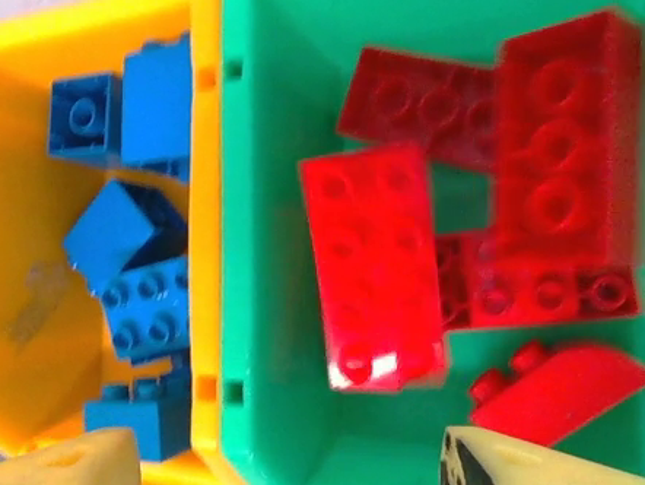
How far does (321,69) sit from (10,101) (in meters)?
0.120

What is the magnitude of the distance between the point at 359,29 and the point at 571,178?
7.8 centimetres

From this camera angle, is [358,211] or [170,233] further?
[170,233]

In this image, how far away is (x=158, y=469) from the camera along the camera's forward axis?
0.665 ft

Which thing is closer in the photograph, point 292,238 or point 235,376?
point 235,376

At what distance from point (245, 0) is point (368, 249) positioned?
0.256 feet

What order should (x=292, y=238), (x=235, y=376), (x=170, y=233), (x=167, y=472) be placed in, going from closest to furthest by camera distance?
(x=235, y=376), (x=292, y=238), (x=167, y=472), (x=170, y=233)

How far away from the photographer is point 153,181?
0.795 feet

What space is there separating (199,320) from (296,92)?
7.6 centimetres

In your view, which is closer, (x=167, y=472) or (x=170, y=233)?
(x=167, y=472)

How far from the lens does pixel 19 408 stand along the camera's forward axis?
21.3cm

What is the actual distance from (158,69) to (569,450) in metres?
0.174

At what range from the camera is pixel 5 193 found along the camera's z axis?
206 mm

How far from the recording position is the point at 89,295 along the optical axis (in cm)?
24.4

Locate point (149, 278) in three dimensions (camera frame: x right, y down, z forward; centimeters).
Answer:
(-6.3, 1.3, 20.4)

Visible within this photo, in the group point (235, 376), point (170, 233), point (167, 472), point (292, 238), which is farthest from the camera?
point (170, 233)

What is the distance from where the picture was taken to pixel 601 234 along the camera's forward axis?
160 mm

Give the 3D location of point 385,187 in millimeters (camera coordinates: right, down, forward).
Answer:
(18, -16, 169)

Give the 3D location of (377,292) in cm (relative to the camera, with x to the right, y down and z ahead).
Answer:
(1.6, 1.5, 16.8)

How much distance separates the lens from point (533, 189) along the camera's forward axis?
168mm

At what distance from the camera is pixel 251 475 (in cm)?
16.0

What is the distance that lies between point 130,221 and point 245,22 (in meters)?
0.101

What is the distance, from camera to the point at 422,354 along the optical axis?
167mm
